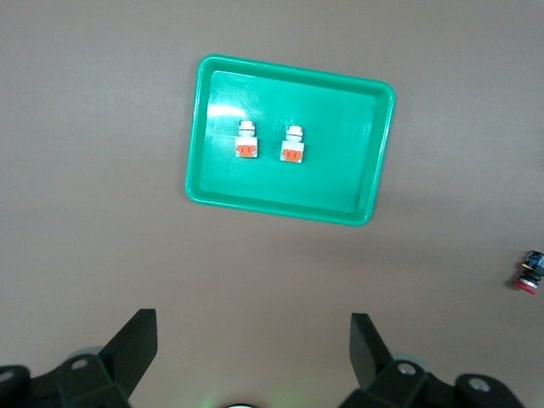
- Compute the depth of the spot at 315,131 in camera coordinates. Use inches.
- 23.2 inches.
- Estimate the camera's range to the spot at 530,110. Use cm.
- 59.0 centimeters.
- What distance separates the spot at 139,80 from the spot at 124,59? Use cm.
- 4.2 centimeters.
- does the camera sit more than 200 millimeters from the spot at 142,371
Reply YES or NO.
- NO.
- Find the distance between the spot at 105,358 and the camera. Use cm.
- 11.5 centimeters.
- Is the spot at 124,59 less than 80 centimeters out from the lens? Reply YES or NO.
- YES.
